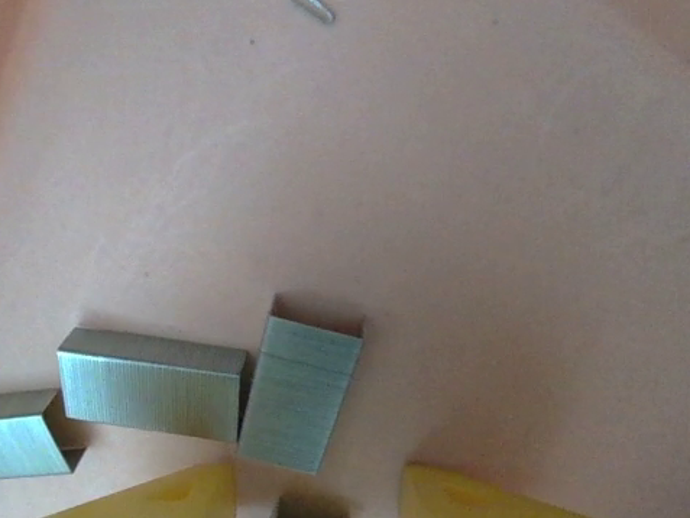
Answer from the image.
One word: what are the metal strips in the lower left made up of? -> Staples
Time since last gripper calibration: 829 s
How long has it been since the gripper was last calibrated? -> It's been 829 s since the last gripper calibration.
How far is the staples at (152, 384) away from pixel (642, 478)? -> roughly 7.3 cm
Could you estimate how far pixel (326, 190) is from the camera? -> roughly 6.9 cm
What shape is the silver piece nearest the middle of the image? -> Rectangular, with a U-shaped channel profile
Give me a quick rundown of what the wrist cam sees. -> Several silver strips of staples lie on a plain pinkish surface, mostly toward the lower left, with one cut off by the left edge. Two yellow gripper fingers show at the bottom with a dark object partly visible between them. A small shiny piece is just in view at the top edge.
Determine whether pixel (642, 478) or pixel (504, 128) is closer to the camera. -> pixel (504, 128)
